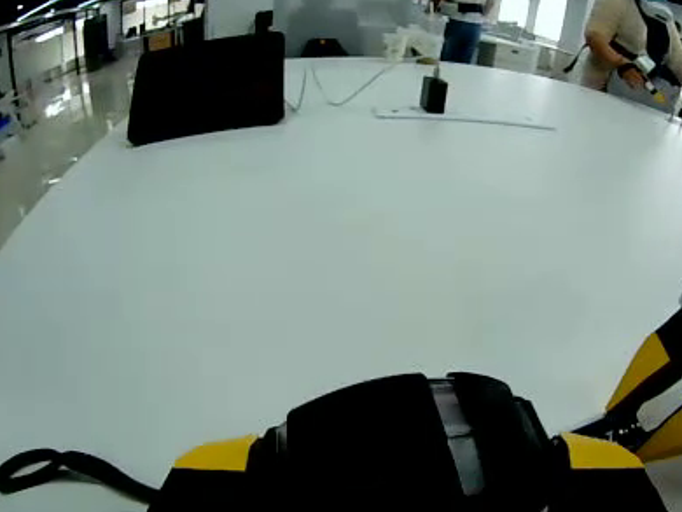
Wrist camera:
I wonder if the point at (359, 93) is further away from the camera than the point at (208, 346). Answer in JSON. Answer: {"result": true}
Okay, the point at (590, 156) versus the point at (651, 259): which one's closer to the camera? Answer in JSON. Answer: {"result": "point at (651, 259)"}
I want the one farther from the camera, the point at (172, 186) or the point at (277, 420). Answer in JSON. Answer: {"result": "point at (172, 186)"}
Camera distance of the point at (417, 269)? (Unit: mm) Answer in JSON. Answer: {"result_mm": 244}
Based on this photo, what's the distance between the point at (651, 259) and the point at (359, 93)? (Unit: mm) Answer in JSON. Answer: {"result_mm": 530}
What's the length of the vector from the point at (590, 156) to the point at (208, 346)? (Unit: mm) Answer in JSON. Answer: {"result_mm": 538}
